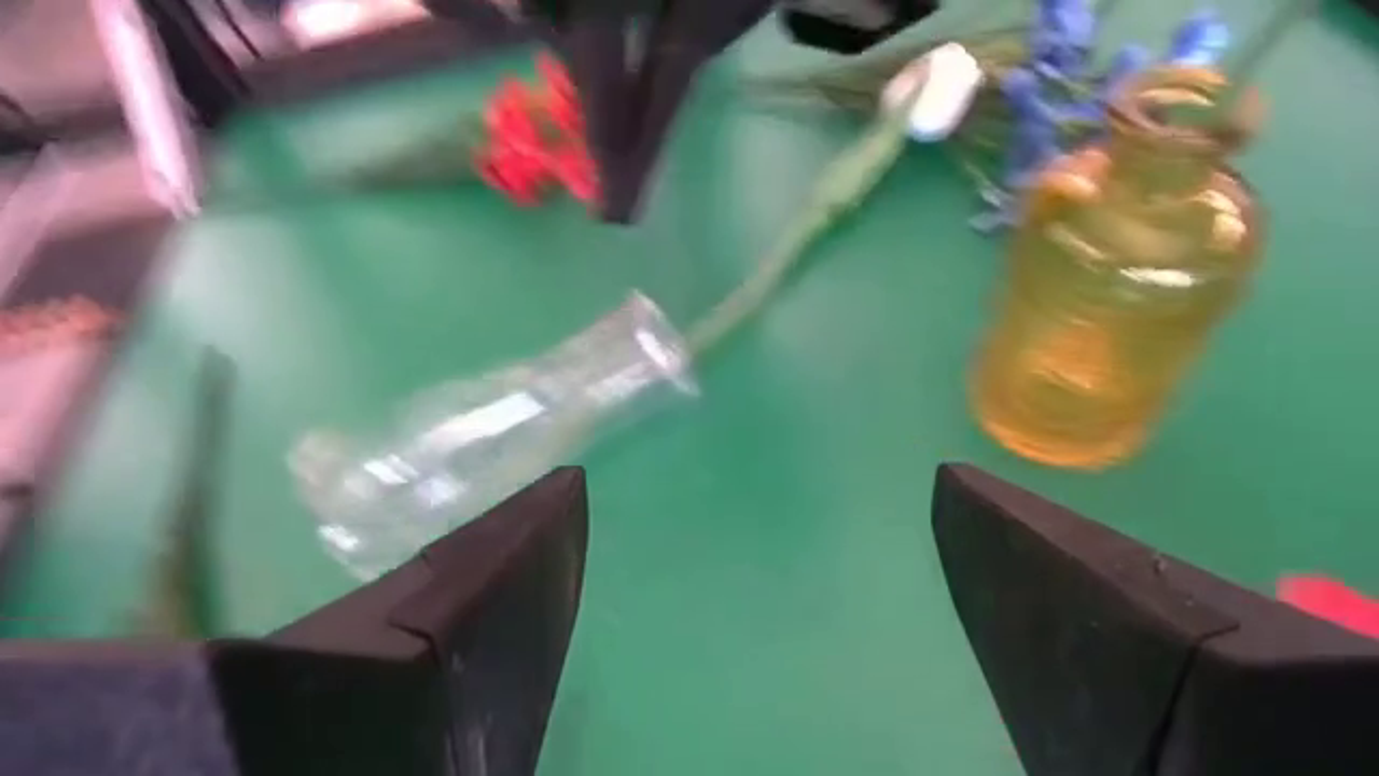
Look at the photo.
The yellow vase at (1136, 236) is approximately 6.1 centimeters in width.
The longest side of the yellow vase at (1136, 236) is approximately 12.3 centimeters.
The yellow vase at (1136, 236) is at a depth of 18.0 centimeters.
